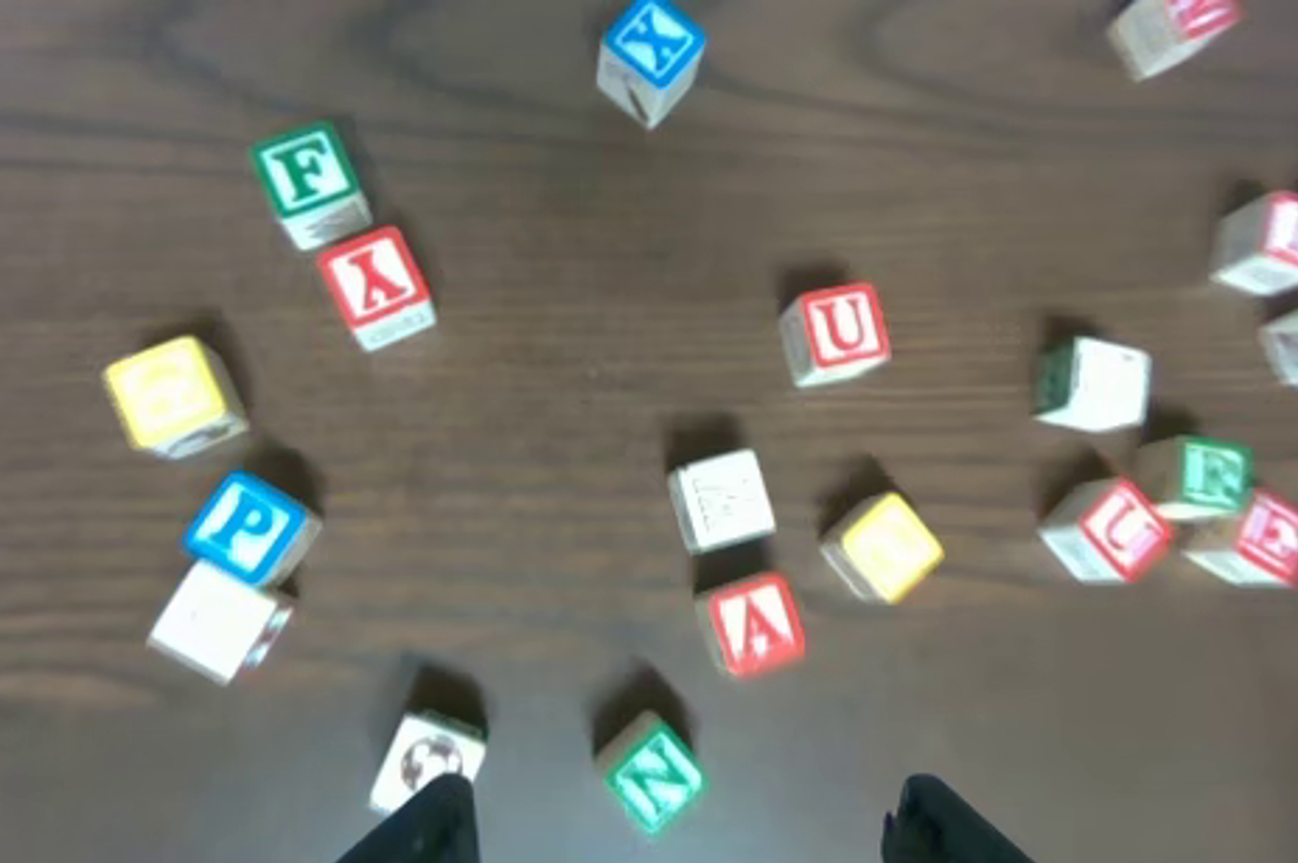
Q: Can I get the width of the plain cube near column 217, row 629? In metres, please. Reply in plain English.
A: The plain cube near column 217, row 629 measures 0.034 metres across.
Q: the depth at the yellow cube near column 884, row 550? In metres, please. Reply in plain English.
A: From the viewpoint of this photo, the yellow cube near column 884, row 550 is 0.340 metres away.
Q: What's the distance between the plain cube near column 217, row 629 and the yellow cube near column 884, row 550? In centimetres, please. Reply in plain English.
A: The actual distance between the plain cube near column 217, row 629 and the yellow cube near column 884, row 550 is close to 23.4 centimetres.
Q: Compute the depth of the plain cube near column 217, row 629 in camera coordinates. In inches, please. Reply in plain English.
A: The plain cube near column 217, row 629 has a depth from the camera of 11.8 inches.
